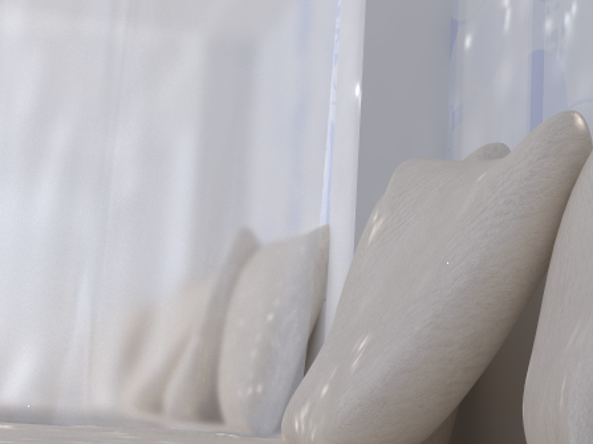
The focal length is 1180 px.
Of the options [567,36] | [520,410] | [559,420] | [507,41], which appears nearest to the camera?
[559,420]

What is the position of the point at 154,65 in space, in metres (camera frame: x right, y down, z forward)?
(-0.30, -0.33, 2.50)

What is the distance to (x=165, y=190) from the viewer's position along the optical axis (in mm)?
2484

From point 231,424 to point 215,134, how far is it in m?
0.62

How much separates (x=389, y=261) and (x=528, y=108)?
2.09 ft

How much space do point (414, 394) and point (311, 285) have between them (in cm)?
114

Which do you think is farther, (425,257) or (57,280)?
(57,280)

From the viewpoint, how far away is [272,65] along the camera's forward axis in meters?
2.58

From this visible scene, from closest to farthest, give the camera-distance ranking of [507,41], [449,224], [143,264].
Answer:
1. [449,224]
2. [507,41]
3. [143,264]

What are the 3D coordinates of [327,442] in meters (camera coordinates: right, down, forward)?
(0.04, 0.27, 1.47)

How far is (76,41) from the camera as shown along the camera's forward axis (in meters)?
2.48

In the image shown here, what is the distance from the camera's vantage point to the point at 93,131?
2452 mm

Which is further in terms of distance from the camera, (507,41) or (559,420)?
(507,41)

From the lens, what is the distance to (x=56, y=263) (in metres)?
2.38

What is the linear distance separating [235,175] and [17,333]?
0.56 meters

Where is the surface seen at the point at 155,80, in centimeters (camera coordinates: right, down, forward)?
(-30, -30, 250)

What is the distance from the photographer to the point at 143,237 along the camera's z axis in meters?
2.47

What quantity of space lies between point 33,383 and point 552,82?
46.0 inches

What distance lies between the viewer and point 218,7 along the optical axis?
2.56 metres

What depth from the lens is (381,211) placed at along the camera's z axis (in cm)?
182

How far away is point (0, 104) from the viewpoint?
2422 millimetres

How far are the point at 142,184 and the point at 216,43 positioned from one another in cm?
35

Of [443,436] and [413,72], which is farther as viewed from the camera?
[413,72]
